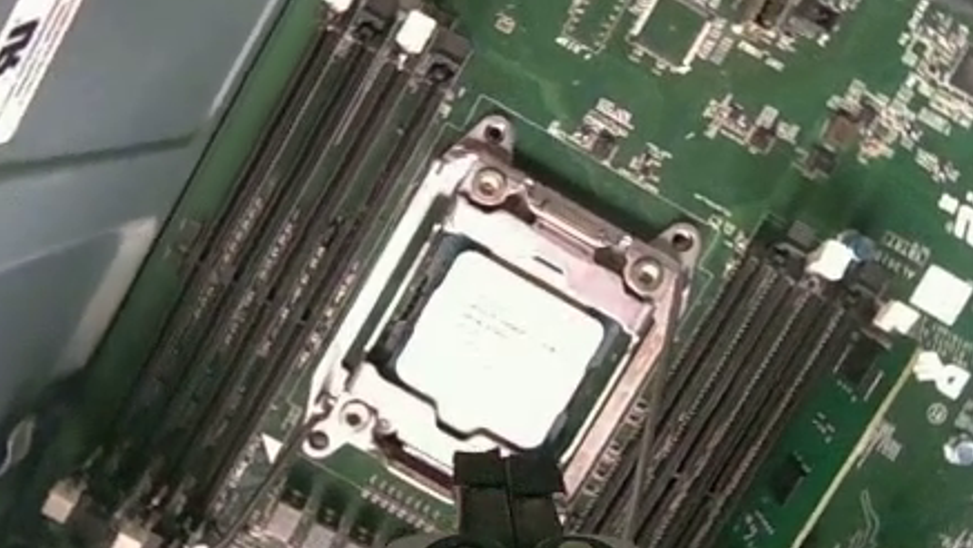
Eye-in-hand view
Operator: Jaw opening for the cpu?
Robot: 1.7 inches
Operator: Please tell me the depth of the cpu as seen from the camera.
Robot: 8.9 inches
